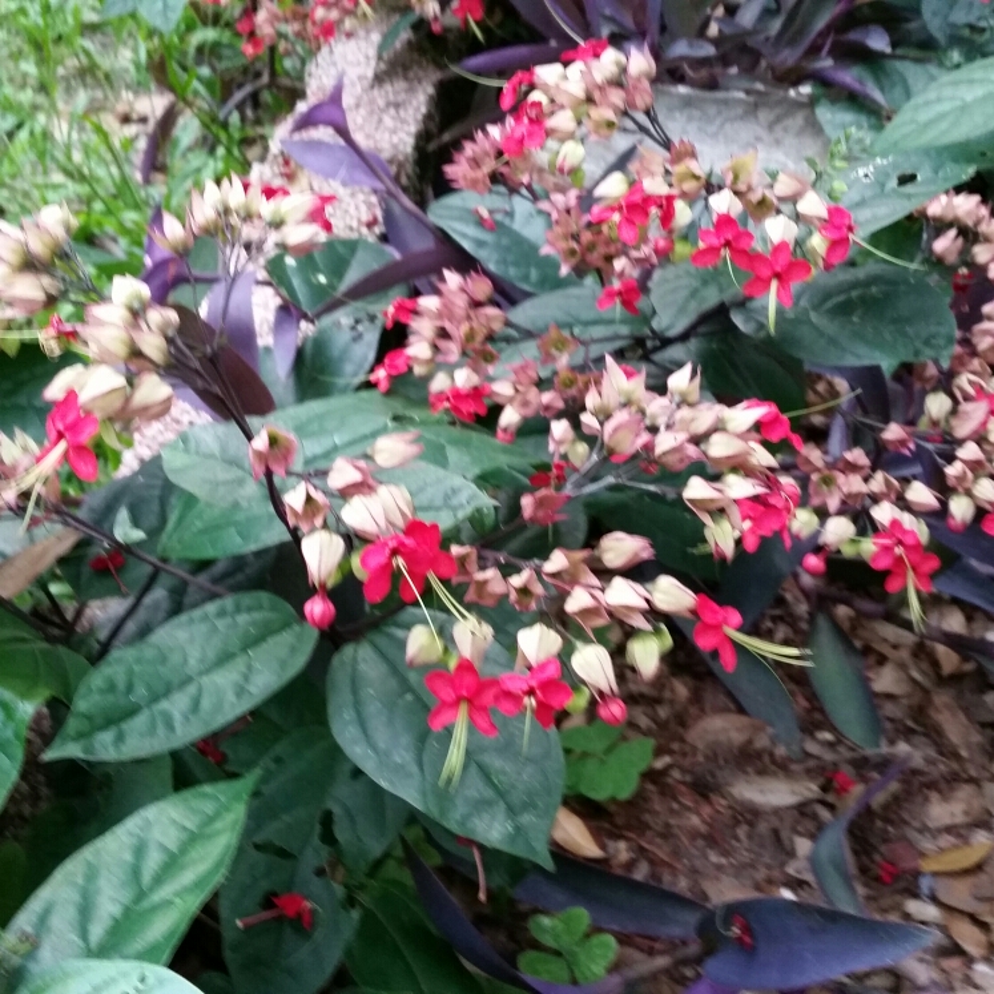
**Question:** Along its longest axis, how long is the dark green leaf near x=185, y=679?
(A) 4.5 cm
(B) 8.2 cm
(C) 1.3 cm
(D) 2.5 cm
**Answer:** B

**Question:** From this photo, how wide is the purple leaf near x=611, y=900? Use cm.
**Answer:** 2.0 cm

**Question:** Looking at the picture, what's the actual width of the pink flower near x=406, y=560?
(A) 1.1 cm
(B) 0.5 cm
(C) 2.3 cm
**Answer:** C

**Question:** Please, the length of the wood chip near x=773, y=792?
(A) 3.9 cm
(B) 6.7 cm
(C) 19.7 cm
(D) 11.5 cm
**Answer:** A

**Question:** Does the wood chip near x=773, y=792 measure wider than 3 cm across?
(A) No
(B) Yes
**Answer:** A

